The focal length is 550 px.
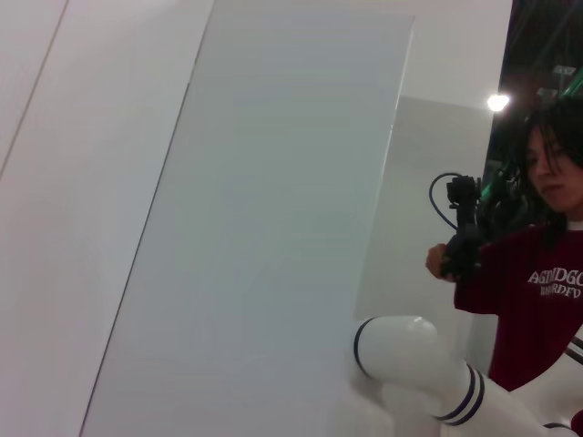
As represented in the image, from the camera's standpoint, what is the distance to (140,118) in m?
0.891

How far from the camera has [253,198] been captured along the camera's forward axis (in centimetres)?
99.3

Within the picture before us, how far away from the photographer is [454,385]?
2.809 ft

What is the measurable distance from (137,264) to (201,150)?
234 millimetres

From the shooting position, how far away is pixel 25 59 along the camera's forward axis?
61.6 cm

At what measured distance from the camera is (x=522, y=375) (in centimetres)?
120.8

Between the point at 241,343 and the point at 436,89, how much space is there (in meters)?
1.588

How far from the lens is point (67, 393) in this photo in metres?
0.827

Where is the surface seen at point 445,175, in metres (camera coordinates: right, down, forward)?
(0.599, -0.170, 2.084)

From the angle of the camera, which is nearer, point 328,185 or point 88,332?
point 88,332

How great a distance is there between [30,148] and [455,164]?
1725 mm

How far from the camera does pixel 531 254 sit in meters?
1.241

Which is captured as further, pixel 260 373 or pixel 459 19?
pixel 459 19

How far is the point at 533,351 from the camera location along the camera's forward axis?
1.196 meters

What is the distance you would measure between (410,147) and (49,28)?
1655mm

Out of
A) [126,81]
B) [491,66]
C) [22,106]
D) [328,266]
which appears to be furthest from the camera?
[491,66]

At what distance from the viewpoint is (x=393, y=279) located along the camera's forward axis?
2.019 m

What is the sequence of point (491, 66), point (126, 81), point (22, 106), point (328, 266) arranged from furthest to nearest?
1. point (491, 66)
2. point (328, 266)
3. point (126, 81)
4. point (22, 106)

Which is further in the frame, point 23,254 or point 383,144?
point 383,144

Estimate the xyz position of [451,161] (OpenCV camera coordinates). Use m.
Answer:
(0.624, -0.223, 2.098)

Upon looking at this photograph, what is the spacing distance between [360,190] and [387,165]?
1145 mm

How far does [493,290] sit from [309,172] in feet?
2.007

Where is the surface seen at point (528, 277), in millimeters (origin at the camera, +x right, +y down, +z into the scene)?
(537, 125, 1238)
